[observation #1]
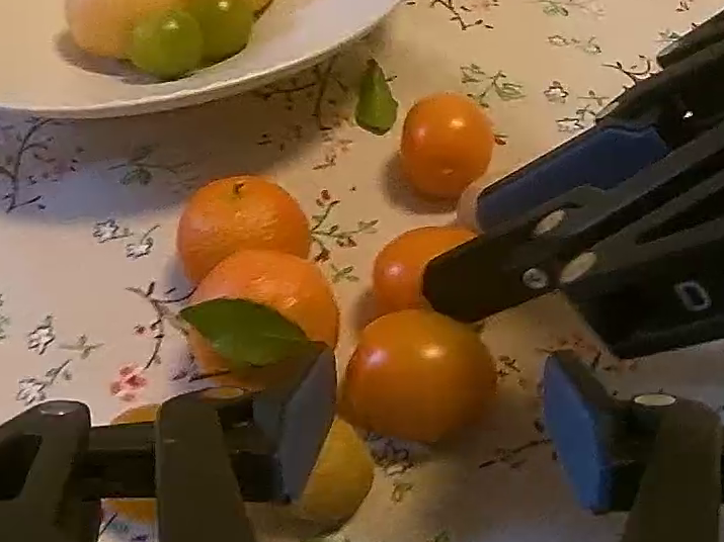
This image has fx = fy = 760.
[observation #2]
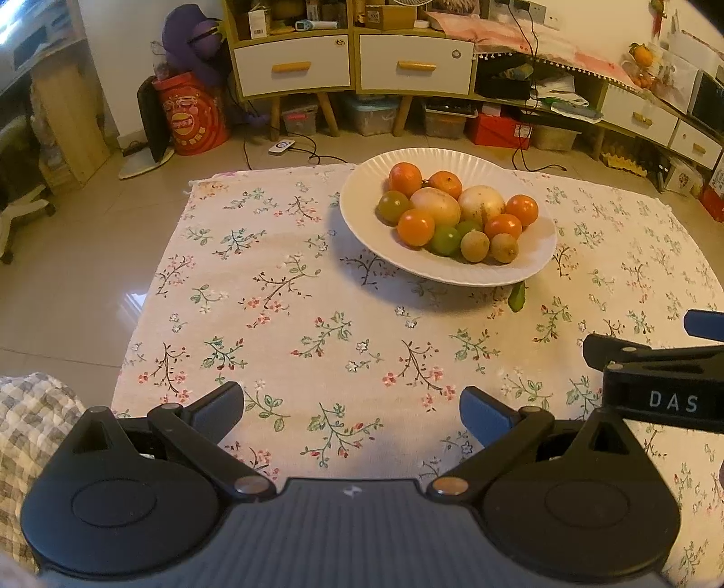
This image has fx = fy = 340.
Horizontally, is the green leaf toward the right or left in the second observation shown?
Right

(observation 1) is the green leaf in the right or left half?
Left

